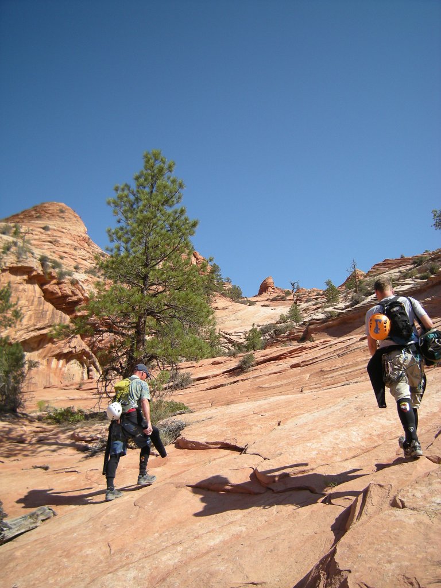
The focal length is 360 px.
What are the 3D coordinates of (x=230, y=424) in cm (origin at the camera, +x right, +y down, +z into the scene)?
(18, 234, 653)

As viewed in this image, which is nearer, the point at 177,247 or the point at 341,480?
the point at 341,480

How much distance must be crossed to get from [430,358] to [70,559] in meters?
3.54

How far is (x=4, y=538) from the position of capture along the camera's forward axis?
3.99 meters

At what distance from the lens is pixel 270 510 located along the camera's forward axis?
3299mm

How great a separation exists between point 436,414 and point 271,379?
808cm

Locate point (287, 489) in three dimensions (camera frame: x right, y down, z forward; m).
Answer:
(0.67, 1.93, 3.61)

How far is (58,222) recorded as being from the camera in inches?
1393

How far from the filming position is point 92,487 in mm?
5723

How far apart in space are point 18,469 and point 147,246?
20.3 feet

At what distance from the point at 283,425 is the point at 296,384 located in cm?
480

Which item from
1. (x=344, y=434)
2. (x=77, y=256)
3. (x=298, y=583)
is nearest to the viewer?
(x=298, y=583)

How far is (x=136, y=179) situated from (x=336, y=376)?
805 cm

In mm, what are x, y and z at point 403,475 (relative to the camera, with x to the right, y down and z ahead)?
(1348, 1339, 2686)

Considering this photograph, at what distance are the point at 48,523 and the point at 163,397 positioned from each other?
23.4 ft

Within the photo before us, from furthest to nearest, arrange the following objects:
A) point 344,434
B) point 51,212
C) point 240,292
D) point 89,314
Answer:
point 240,292, point 51,212, point 89,314, point 344,434

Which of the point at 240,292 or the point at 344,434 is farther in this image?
the point at 240,292

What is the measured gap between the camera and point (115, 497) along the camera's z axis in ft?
15.1

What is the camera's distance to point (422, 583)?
1570mm

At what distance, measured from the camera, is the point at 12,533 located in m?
4.10

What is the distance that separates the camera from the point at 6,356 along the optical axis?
49.6 feet

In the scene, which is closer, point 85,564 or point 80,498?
point 85,564

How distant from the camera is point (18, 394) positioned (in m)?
14.4
